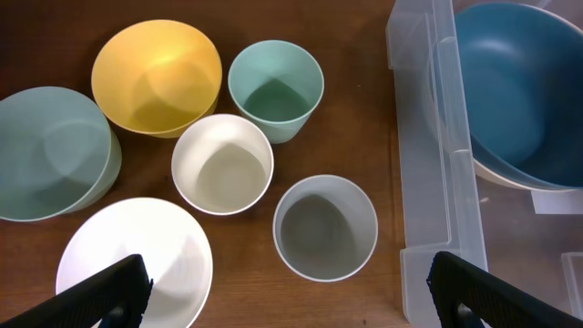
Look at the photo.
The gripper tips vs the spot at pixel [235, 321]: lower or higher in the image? Higher.
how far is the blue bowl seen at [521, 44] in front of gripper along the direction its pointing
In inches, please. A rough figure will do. 11 inches.
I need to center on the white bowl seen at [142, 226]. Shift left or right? Left.
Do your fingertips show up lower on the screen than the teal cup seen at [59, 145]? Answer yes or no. Yes.
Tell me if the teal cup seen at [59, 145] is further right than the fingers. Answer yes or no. No.
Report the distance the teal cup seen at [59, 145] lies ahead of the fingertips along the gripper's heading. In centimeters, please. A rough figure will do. 20 centimeters.
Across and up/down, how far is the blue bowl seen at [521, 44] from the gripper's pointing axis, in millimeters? Right 258 millimeters, up 49 millimeters.
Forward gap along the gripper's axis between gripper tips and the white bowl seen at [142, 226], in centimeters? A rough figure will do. 15 centimeters.
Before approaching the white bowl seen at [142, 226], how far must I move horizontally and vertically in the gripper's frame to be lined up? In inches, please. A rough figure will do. Left 5 inches, down 4 inches.
